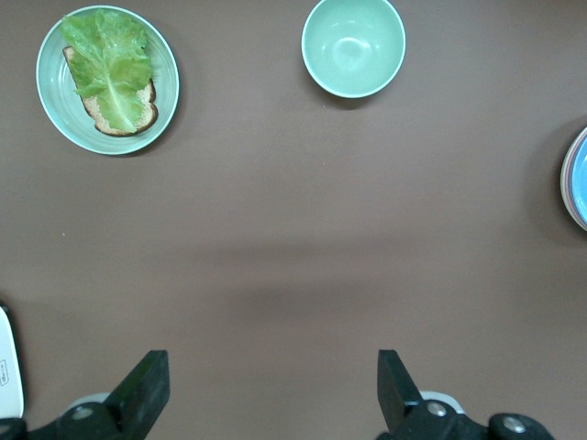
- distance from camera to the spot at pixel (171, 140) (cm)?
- 52.9 cm
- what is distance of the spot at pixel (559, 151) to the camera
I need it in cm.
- 52.8 cm
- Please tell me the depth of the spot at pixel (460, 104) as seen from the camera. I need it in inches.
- 20.4 in
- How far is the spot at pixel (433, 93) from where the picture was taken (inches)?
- 20.3 in
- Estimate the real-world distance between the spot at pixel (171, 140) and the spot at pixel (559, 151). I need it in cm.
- 58.0 cm
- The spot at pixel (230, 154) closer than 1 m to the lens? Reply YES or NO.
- YES
